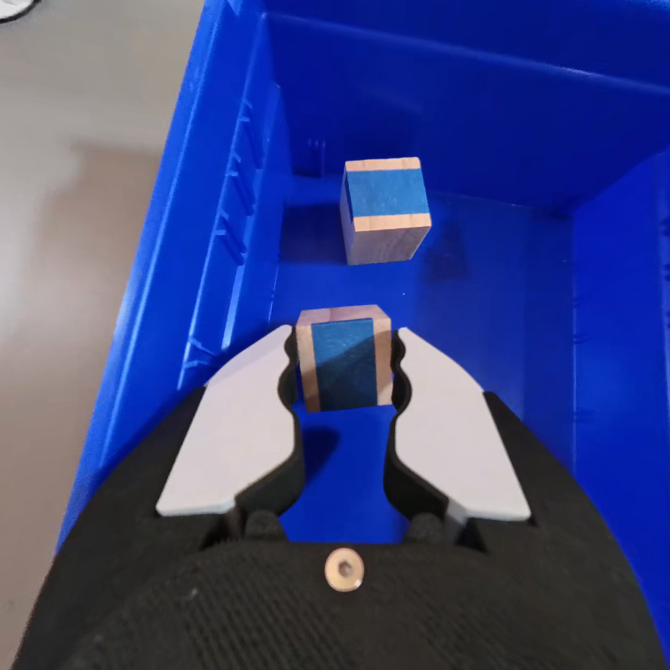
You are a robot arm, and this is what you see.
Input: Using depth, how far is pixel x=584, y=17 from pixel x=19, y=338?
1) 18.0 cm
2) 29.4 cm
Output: 2) 29.4 cm
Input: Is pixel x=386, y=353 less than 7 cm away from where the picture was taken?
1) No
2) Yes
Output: 1) No
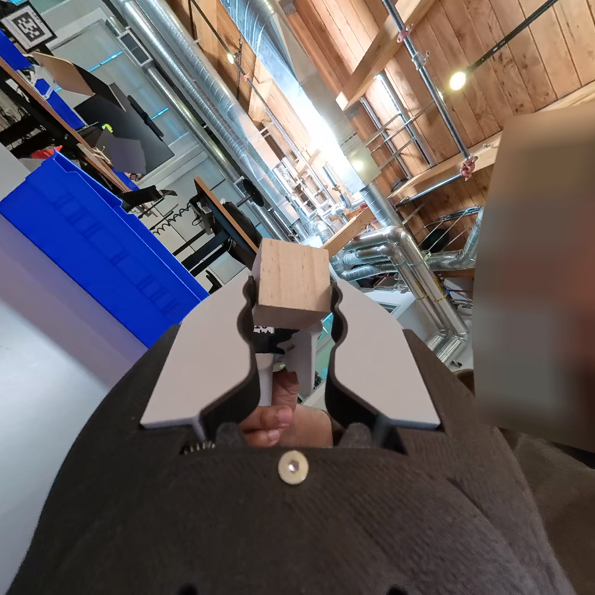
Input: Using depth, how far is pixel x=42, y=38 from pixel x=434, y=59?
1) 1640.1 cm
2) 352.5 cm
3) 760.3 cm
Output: 2) 352.5 cm
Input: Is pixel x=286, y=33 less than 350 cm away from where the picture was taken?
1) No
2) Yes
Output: 2) Yes
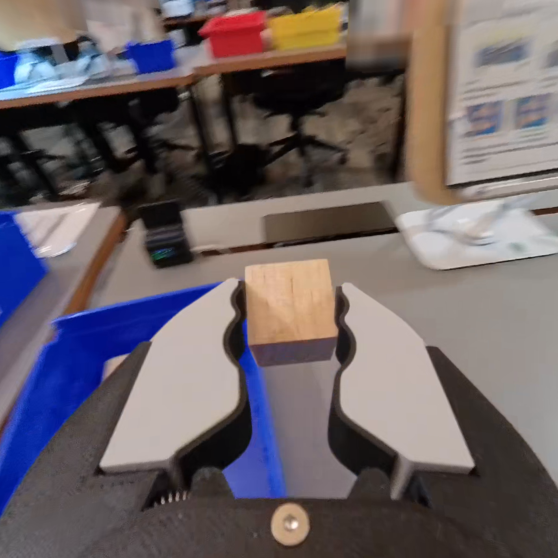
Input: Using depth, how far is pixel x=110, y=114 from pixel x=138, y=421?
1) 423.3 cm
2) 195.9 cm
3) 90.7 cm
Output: 2) 195.9 cm
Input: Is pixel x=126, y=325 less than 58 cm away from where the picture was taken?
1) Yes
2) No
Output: 1) Yes
